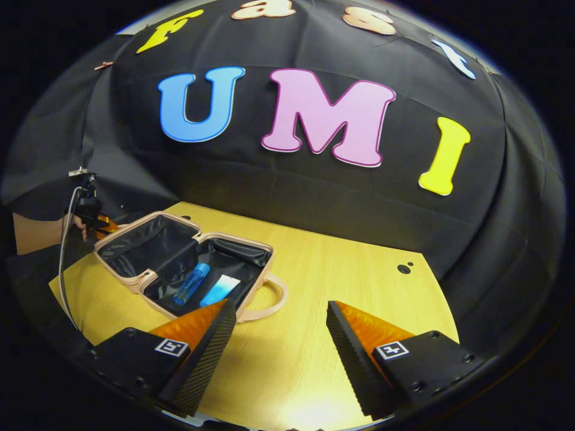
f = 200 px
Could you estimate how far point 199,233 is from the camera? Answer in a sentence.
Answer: In this image, the depth of point 199,233 is roughly 0.540 m.
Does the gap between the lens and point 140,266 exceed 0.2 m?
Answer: Yep.
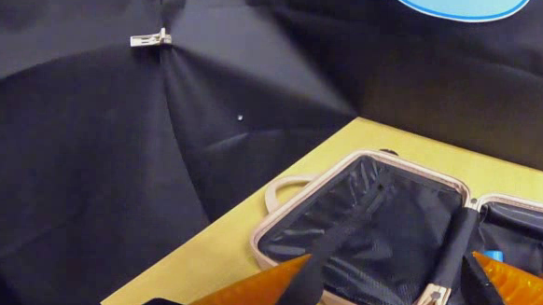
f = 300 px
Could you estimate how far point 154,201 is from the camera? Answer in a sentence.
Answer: In this image, the depth of point 154,201 is roughly 0.710 m.
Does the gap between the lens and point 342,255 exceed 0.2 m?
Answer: Yep.
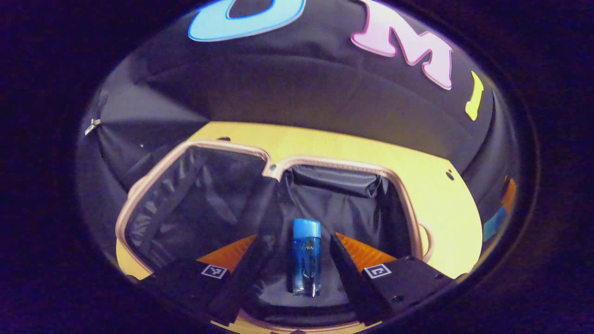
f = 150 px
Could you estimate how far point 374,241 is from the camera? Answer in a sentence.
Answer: In this image, the depth of point 374,241 is roughly 0.182 m.
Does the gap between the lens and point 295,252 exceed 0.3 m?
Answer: Nope.
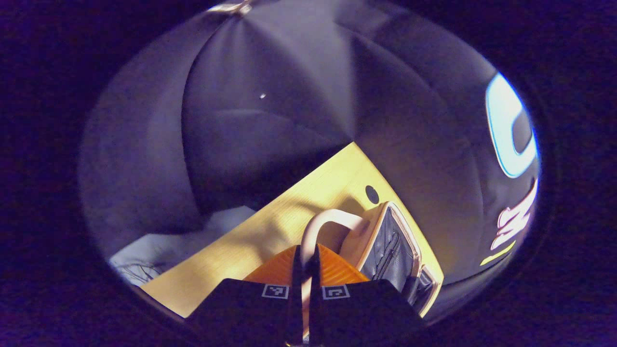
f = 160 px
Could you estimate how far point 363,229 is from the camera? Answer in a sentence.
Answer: In this image, the depth of point 363,229 is roughly 0.200 m.
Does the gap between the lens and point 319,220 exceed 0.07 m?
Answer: Yep.
